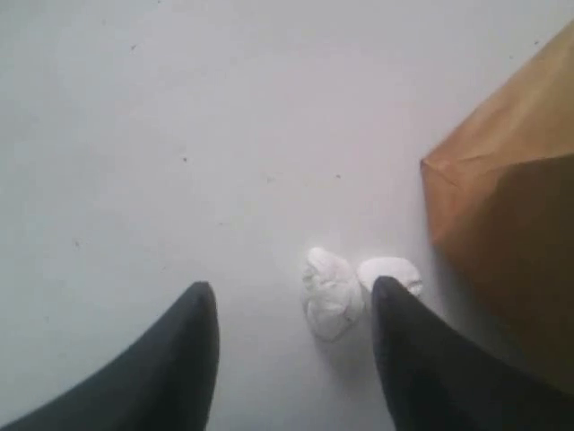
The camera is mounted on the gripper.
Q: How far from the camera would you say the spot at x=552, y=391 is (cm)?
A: 6.7
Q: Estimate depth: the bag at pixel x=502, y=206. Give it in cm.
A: 13.0
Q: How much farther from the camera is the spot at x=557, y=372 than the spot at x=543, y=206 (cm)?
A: 2.1
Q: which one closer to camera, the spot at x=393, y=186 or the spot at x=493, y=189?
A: spot at x=493, y=189
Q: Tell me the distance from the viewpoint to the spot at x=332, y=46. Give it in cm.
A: 16.7
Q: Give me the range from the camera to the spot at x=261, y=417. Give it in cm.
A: 14.7
